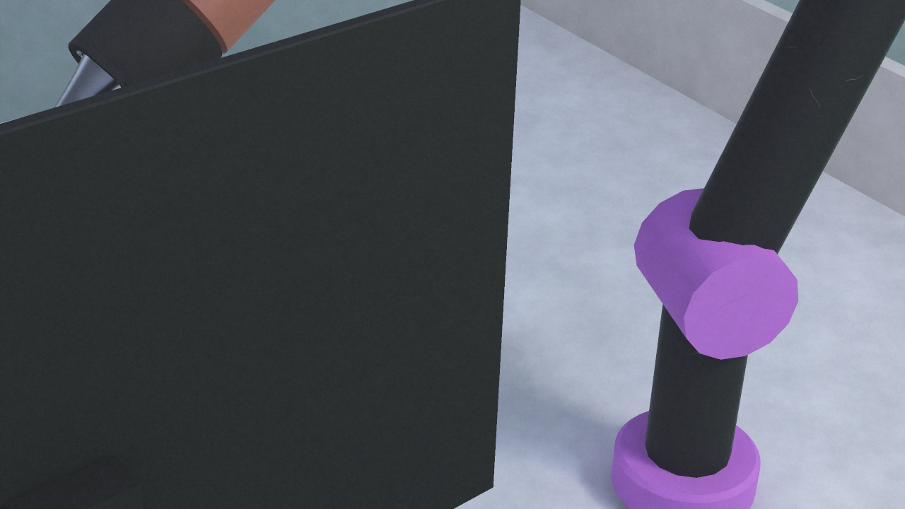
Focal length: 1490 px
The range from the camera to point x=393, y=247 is 76.1 cm.
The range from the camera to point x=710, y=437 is 104.6 cm.
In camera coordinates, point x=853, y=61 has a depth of 90.4 cm.
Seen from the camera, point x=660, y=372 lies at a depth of 103.8 cm.
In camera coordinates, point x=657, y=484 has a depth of 105.7 cm.
